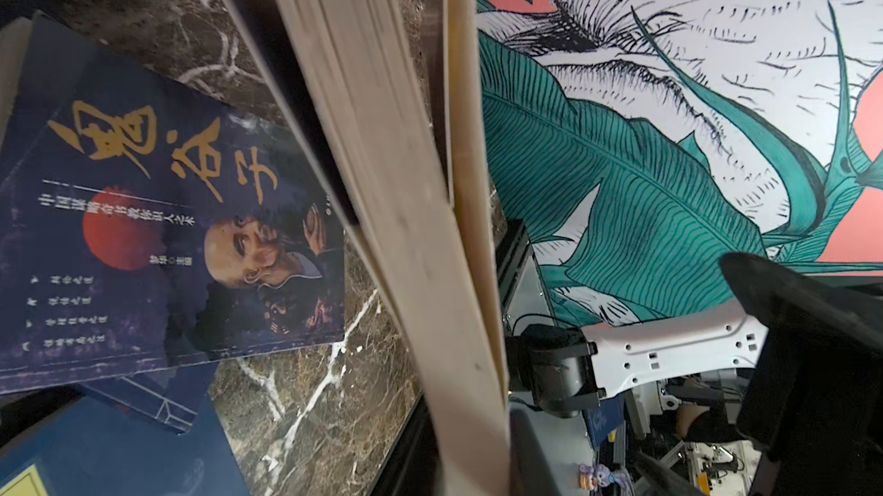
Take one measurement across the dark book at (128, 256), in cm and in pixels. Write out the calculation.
Real size ≈ 15.2 cm
Opposite edges: (96, 46), (146, 371)
Size in pixels = √((146 − 96)² + (371 − 46)²) = 329 px
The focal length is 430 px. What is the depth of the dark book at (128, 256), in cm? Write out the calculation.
Distance = focal length × real size ÷ size in pixels = 430 × 15.2 ÷ 329 = 19.9 cm
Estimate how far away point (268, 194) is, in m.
0.297
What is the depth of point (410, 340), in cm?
7.2
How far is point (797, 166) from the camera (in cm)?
62.8
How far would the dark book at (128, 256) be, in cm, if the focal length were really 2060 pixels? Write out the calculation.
Distance = focal length × real size ÷ size in pixels = 2060 × 15.2 ÷ 329 = 95.2 cm
